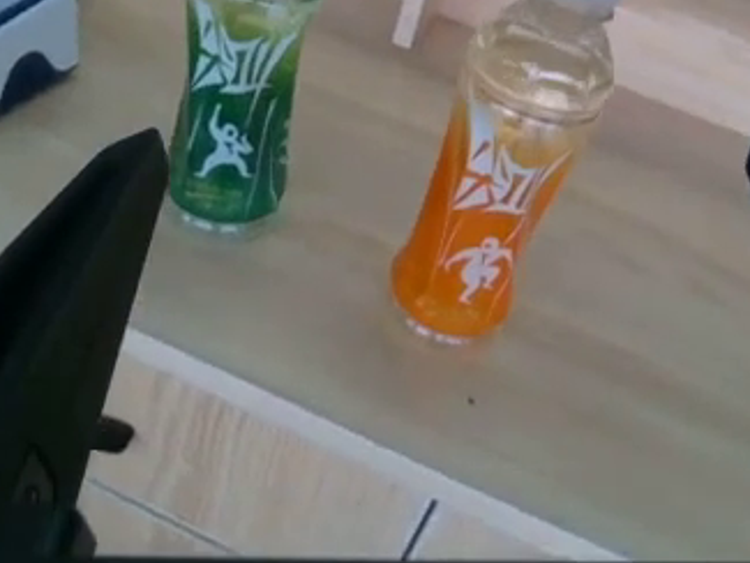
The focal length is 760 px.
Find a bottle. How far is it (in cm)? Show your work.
Location: (536, 81)
Opposite edges: (459, 97), (578, 152)
Size in the image = sqrt((578 - 459)**2 + (152 - 97)**2) = 131 px
Physical size ~ 5.8 cm
Depth = focal length * physical size / size in the image = 760 * 5.8 / 131 = 33.6 cm
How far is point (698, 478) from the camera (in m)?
0.398
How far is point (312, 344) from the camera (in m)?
0.405
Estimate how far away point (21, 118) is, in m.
0.482
